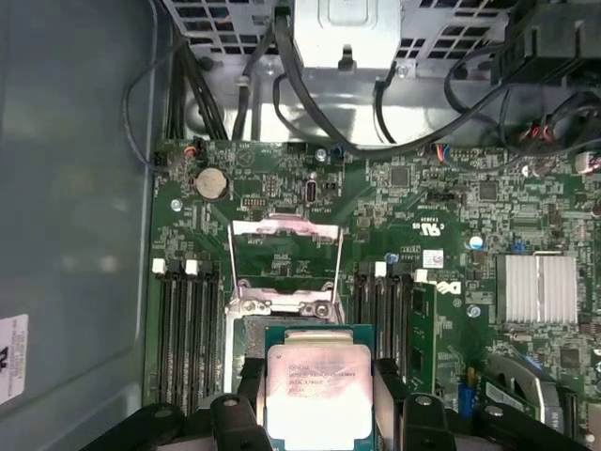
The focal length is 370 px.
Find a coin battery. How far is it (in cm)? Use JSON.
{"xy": [212, 182], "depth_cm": 24.0}
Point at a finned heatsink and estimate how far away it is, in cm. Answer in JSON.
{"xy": [536, 287], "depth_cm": 22.5}
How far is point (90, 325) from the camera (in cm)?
18.3
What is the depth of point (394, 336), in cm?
23.3
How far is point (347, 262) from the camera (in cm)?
24.1
